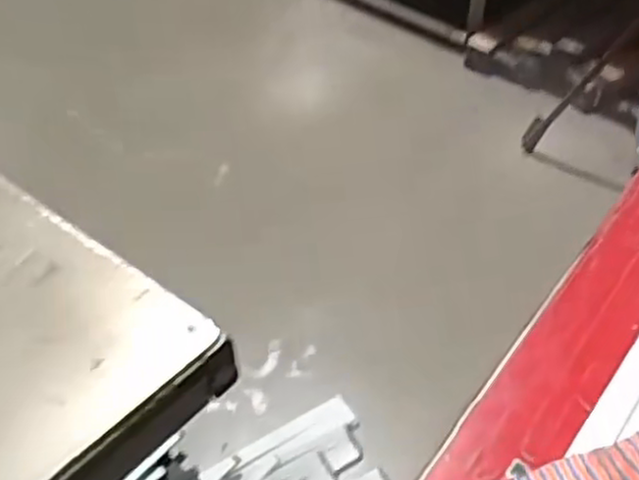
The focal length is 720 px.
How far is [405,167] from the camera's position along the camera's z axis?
2.383 meters

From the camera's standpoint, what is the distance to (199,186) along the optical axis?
217.2 centimetres

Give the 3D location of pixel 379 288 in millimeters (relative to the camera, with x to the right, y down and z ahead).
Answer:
(201, 161, 2385)

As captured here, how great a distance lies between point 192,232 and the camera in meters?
2.229

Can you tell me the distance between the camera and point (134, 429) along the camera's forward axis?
0.450 meters

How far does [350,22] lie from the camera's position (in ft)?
8.039

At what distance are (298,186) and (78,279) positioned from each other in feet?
5.974

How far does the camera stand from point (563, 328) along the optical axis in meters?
0.510

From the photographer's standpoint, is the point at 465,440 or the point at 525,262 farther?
the point at 525,262

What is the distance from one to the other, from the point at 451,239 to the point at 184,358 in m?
2.011

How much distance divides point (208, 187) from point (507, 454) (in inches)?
71.78

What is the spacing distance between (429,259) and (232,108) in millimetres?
826

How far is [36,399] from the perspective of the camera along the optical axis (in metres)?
0.456

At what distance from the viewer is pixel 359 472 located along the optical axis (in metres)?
1.324

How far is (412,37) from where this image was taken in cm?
244.4

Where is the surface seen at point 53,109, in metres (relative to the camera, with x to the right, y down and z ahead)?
(-0.729, -0.360, 2.079)

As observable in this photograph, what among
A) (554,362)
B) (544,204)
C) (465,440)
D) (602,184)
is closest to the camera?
(465,440)

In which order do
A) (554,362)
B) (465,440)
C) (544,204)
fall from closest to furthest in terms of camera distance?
(465,440) < (554,362) < (544,204)

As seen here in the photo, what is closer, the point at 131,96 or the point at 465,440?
the point at 465,440

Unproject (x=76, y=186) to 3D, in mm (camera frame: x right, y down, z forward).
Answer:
(-682, -151, 2112)

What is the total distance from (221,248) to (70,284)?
5.887 ft

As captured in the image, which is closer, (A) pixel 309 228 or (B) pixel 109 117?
(B) pixel 109 117

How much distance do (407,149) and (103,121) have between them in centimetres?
94.0
